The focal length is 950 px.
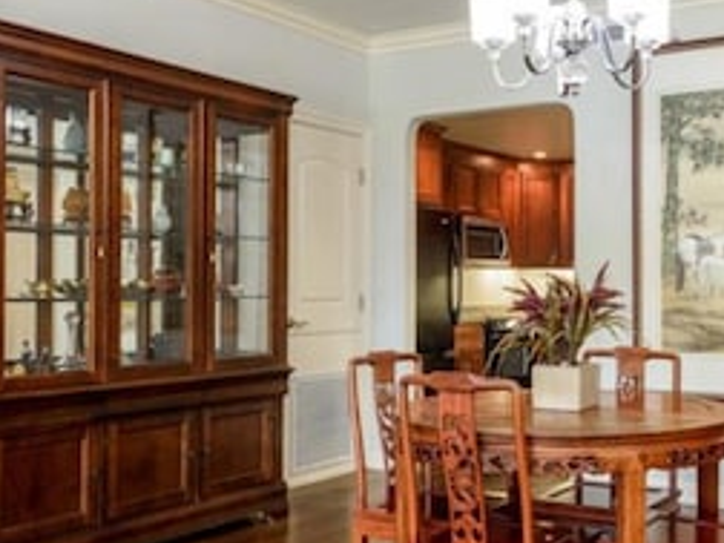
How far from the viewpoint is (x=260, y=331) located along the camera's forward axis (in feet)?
16.4

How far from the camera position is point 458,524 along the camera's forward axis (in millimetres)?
2688

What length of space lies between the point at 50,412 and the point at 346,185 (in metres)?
2.49

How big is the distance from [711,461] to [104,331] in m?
2.54

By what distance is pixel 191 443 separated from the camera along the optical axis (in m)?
4.56

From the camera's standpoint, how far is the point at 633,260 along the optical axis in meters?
5.01

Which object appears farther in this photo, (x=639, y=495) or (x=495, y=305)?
(x=495, y=305)

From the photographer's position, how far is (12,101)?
4.06 meters

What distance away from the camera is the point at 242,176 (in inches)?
197

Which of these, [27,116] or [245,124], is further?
[245,124]

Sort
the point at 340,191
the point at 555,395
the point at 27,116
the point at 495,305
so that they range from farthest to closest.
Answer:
the point at 495,305 > the point at 340,191 > the point at 27,116 > the point at 555,395

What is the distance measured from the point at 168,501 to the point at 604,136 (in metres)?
2.89

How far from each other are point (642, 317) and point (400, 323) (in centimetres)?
169

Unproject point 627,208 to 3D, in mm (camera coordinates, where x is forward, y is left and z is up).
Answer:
(5055, -1460, 349)

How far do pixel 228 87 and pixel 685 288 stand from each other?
8.20 feet

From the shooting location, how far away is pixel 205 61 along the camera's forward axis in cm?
524

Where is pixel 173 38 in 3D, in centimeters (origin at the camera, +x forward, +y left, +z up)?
(507, 91, 117)

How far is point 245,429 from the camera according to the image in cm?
480

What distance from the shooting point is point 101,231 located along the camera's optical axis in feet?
14.0

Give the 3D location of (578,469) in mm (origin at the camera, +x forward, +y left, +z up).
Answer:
(2582, -605, -552)

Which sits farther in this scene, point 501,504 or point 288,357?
point 288,357

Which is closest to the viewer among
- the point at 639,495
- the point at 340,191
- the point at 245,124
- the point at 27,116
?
the point at 639,495

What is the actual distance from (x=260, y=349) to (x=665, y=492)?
7.66ft
